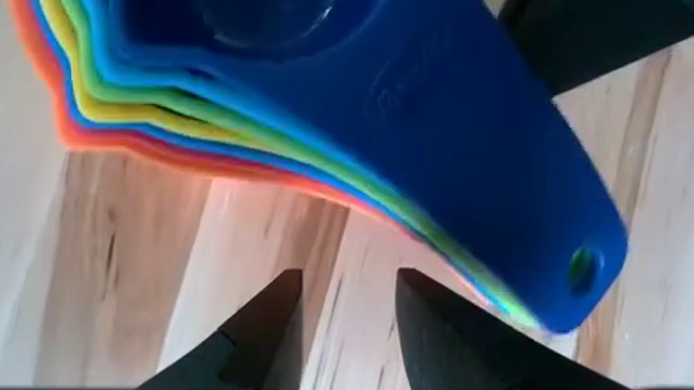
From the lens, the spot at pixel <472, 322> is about 7.8 cm away.
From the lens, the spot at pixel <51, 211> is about 13.6 cm away.
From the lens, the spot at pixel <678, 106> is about 18.3 cm away.
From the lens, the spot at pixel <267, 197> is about 15.0 cm away.
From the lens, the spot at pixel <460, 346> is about 7.2 cm away.
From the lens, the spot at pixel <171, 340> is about 14.1 cm away.
